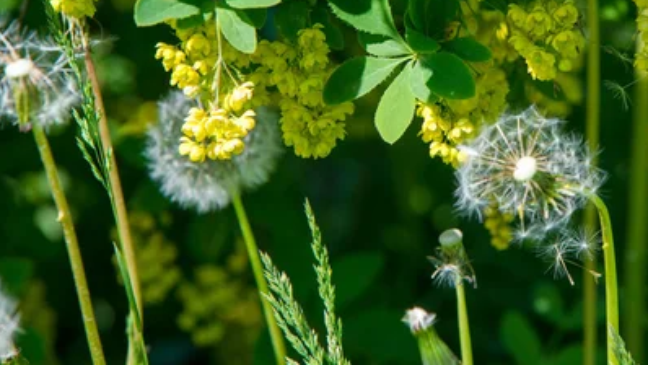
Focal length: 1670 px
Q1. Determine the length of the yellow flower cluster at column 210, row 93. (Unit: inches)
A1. 1.7 inches or so.

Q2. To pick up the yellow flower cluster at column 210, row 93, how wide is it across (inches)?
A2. roughly 0.8 inches

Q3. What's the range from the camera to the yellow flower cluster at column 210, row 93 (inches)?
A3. Maybe 20.7 inches.

